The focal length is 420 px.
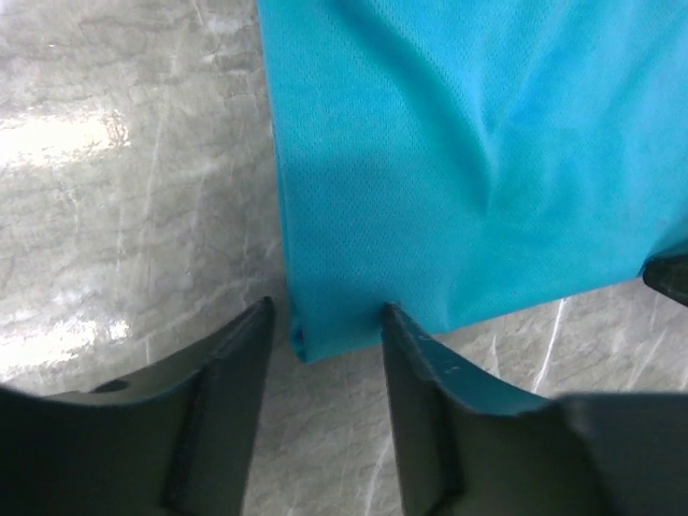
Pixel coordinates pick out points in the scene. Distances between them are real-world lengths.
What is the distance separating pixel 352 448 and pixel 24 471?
15.2 cm

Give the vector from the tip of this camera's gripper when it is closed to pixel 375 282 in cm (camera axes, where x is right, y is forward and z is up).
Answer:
(1.8, 0.5, 1.0)

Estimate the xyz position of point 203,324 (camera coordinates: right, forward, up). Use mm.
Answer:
(-48, 145, -22)

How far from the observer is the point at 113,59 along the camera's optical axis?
12.3 centimetres

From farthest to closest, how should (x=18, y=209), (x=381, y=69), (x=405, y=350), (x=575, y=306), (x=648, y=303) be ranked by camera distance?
(x=648, y=303)
(x=575, y=306)
(x=381, y=69)
(x=18, y=209)
(x=405, y=350)

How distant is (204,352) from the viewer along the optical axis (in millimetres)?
96

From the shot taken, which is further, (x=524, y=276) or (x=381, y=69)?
(x=524, y=276)

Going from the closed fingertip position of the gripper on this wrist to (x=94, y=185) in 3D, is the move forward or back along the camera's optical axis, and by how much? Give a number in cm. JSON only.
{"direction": "back", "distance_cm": 2.3}

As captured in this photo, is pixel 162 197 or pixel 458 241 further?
pixel 458 241

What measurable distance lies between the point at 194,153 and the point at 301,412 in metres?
0.104

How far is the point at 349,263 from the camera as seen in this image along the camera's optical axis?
150 millimetres

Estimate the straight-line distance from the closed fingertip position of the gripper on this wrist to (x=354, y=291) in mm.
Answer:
12

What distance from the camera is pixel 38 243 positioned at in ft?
0.405

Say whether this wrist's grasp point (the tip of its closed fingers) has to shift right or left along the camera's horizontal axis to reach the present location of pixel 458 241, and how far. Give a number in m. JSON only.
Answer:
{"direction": "right", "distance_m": 0.052}

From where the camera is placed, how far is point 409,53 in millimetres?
142

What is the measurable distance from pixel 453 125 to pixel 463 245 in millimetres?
47

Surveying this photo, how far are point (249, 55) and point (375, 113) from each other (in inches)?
1.80

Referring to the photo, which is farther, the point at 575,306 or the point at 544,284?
the point at 575,306

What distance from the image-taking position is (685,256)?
18.1 centimetres

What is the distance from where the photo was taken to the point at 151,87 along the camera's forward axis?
128 mm

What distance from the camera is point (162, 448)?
6.3 centimetres

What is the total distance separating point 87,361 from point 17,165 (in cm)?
6.2

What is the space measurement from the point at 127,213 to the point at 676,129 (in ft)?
0.772

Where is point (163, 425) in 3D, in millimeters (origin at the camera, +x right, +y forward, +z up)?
(-27, 63, -25)

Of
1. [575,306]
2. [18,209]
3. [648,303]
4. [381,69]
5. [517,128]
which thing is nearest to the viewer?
[18,209]

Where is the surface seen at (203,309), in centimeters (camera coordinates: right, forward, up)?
(-4.8, 14.5, -1.7)

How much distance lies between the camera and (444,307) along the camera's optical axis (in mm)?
168
